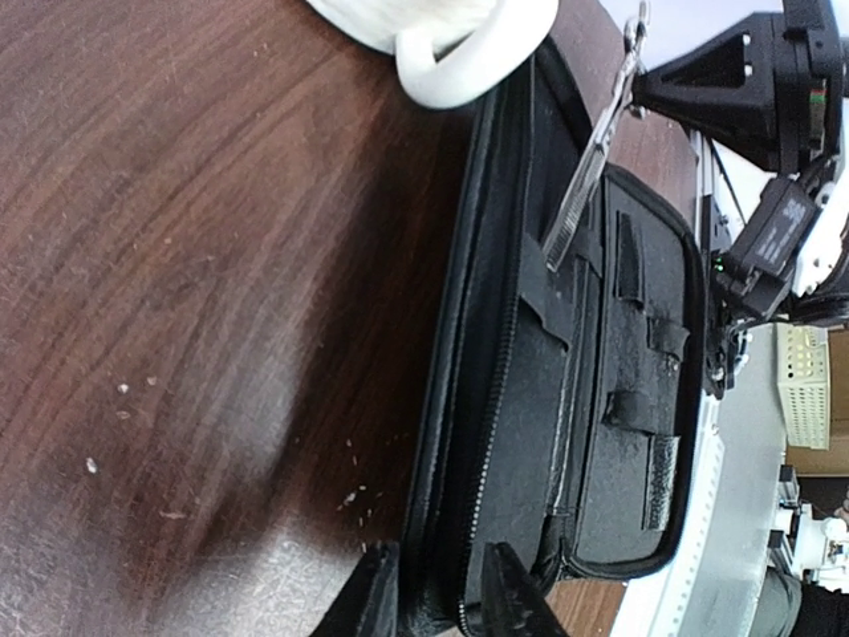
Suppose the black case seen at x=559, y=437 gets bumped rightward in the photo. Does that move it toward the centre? No.
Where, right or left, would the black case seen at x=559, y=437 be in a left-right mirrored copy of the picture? Left.
